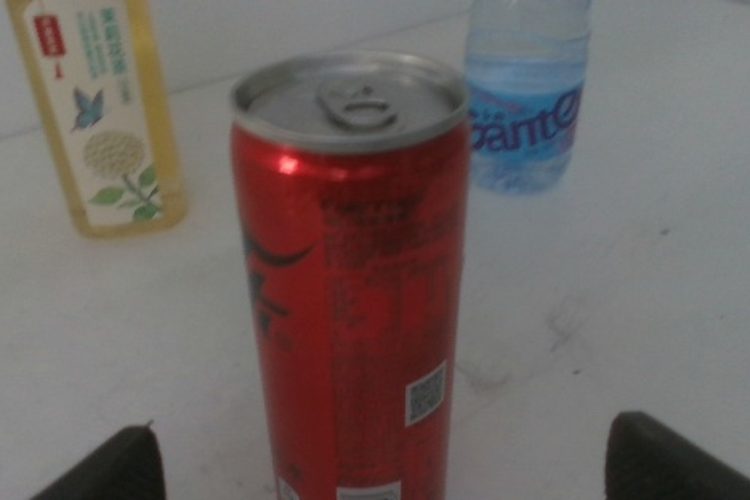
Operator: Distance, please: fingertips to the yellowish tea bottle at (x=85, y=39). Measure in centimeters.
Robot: 27.5 cm.
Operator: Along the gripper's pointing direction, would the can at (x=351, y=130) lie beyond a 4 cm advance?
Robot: Yes.
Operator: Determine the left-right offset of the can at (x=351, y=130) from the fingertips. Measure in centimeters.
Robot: 0.6 cm to the left.
